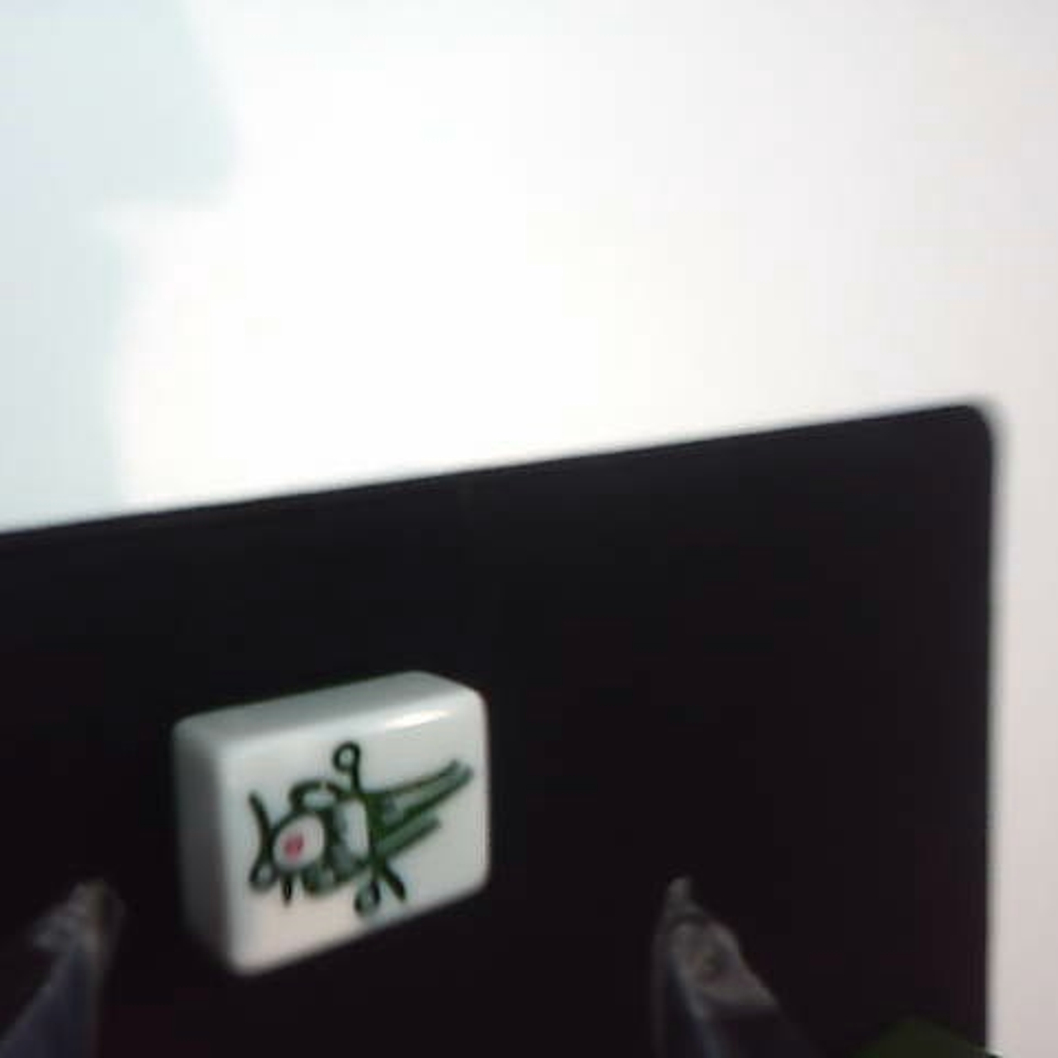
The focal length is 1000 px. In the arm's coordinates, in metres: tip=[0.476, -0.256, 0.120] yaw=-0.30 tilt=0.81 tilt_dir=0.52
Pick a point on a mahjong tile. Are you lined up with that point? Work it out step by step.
Mahjong tile: at (336, 818)
Going straight down, the gripper lands at: (183, 817)
Offset right in the picture ≈ 0.020 m
Offset up in the picture ≈ -0.001 m
Picture right, in the arm's axes = (cos(yaw), sin(yaw)) = (cos(-0.30), sin(-0.30)) = (0.955, -0.296)
Picture up, in the arm's axes = (-sin(yaw), cos(yaw)) = (0.296, 0.955)
Move = offset right × picture right + offset up × picture up = 0.020 × (0.955, -0.296) + (-0.001) × (0.296, 0.955) = (0.019, -0.007) m
Target = tip + move = (0.476, -0.256) + (0.019, -0.007) = (0.495, -0.263) m
Length of the move = √(0.019² + (-0.007)²) = 0.02025 m
Lined up (within 0.02 m)? 0.02025 ≥ 0.02, so no
